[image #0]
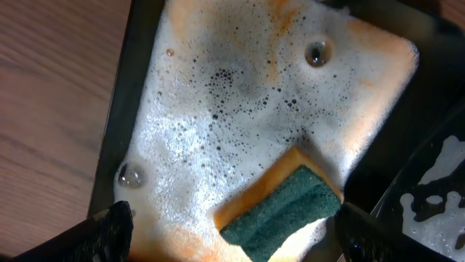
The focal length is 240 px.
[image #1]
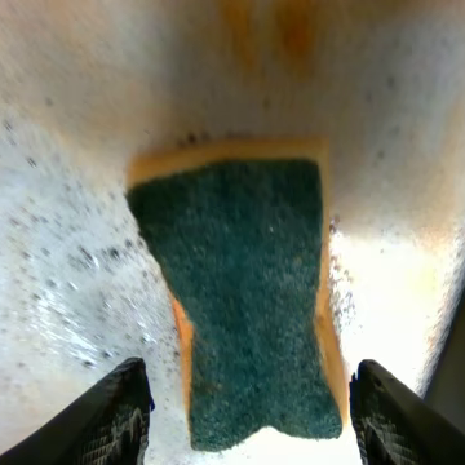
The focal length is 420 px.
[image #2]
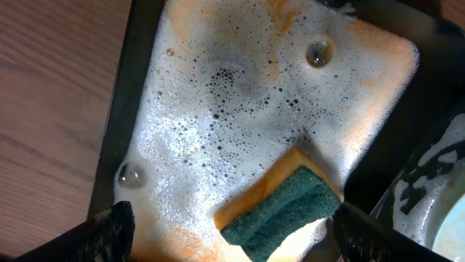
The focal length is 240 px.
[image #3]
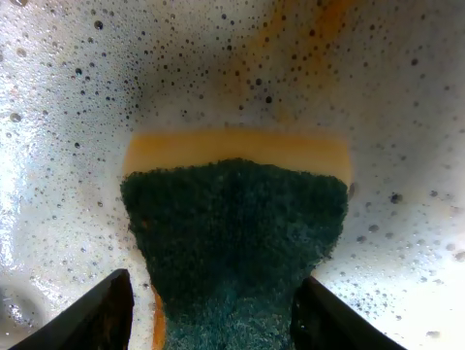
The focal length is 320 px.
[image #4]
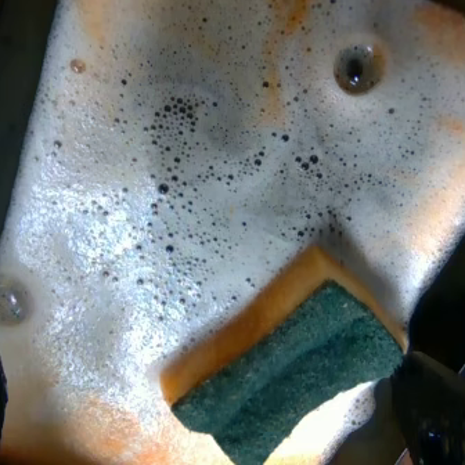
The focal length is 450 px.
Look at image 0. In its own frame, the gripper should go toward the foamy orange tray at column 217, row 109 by 1.2 cm to the left and 0.9 cm up.
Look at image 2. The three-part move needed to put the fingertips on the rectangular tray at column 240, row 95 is 0.5 cm to the right, 1.9 cm up and 9.6 cm forward.
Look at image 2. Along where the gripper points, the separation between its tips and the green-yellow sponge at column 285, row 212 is 6.1 cm.
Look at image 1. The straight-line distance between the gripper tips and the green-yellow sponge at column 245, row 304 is 2.2 cm.
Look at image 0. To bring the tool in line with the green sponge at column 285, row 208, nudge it right.
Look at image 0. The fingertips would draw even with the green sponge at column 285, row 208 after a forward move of 6.1 cm.
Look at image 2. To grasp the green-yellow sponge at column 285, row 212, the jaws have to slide right.
